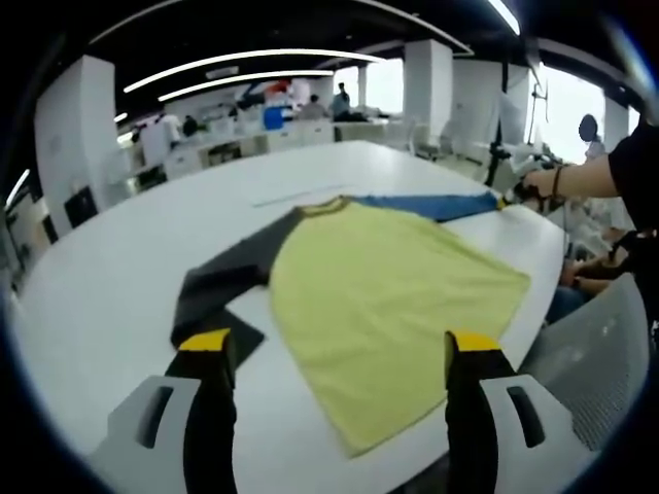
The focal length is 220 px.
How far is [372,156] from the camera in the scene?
2.897 feet

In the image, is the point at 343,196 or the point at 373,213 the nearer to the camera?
the point at 373,213

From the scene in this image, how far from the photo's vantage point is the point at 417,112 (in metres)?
3.783

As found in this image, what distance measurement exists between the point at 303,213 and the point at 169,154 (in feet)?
7.500

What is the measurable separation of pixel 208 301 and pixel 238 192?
0.411m

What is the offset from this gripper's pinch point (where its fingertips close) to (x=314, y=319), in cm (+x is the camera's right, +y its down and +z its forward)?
(-2.4, 4.1, 12.1)

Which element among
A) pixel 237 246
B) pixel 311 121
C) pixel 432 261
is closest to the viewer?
pixel 432 261

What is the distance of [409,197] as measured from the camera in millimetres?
525

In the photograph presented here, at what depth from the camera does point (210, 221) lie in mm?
448

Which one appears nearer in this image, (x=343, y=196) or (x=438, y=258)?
(x=438, y=258)

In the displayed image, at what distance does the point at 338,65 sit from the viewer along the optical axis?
5.166m

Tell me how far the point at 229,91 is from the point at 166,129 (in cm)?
459.9

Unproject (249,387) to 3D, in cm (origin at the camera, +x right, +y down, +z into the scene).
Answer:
(-8.8, 14.7, 17.1)

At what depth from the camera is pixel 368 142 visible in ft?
3.855

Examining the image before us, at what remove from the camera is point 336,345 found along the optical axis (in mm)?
217

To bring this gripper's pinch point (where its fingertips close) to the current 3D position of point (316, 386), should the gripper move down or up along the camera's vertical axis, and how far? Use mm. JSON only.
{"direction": "down", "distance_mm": 90}

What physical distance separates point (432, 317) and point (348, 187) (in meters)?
0.424

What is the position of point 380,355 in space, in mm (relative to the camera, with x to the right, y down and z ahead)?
(45, 119, 204)

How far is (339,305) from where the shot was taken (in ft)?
0.857

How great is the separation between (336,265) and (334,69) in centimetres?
736.9

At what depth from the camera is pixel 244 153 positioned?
13.658 ft

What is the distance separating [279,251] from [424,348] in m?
0.257

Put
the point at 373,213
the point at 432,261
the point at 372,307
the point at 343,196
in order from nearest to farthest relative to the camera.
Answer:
the point at 372,307
the point at 432,261
the point at 373,213
the point at 343,196

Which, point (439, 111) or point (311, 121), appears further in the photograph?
point (439, 111)

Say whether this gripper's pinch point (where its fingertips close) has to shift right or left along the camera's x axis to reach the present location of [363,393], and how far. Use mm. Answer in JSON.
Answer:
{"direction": "right", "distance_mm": 28}

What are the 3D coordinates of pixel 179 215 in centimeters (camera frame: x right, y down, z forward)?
(-43.6, -7.2, 49.1)

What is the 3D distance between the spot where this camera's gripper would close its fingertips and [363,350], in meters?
0.112
